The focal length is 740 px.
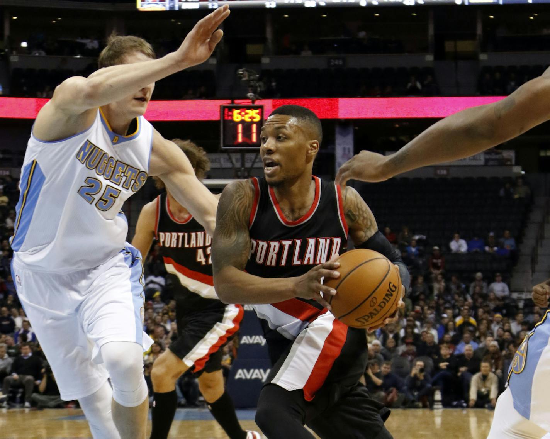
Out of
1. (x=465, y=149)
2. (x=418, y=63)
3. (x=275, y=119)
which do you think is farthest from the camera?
(x=418, y=63)

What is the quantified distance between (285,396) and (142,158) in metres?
1.46

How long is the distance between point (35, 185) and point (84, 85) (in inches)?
27.2

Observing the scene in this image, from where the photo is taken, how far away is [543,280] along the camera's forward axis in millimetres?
17516

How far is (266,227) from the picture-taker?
134 inches

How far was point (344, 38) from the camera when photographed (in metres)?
22.7

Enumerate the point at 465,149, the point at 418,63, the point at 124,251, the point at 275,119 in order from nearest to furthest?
1. the point at 465,149
2. the point at 275,119
3. the point at 124,251
4. the point at 418,63

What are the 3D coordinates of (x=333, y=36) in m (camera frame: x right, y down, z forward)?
(1.95, -6.11, 24.52)

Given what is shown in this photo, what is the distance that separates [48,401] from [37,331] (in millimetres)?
6908

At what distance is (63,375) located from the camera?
150 inches

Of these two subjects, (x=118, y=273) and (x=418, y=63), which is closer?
(x=118, y=273)

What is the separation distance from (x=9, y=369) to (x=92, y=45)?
563 inches

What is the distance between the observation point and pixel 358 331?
3.63 meters

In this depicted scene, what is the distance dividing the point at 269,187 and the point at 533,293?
4.27ft

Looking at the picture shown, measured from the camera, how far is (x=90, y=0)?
22.9 meters

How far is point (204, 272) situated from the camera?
223 inches

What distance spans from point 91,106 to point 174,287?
8.52ft

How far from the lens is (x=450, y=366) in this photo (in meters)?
10.4

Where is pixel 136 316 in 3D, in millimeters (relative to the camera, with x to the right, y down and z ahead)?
(-705, 490, 3732)

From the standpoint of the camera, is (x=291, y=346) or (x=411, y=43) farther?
(x=411, y=43)

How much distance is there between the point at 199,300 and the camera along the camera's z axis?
571 cm

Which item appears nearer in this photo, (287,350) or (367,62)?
(287,350)

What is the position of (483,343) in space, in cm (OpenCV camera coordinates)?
(316, 187, 1111)
